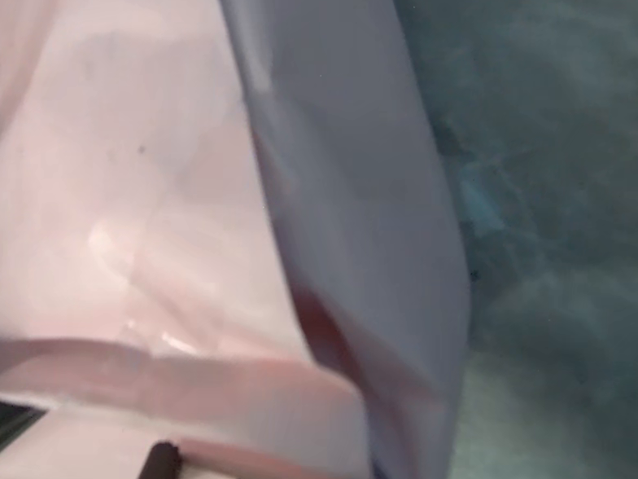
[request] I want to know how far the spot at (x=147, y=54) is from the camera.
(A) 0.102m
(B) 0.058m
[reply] B
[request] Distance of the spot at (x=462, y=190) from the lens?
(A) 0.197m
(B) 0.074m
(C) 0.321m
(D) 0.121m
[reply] D
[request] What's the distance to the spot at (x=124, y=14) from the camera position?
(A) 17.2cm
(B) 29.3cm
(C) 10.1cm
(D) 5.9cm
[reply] D
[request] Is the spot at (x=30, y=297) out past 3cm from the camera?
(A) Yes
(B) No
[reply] A
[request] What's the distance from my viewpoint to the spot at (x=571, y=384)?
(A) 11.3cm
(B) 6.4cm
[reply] A
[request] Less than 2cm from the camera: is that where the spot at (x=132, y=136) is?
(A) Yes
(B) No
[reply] B
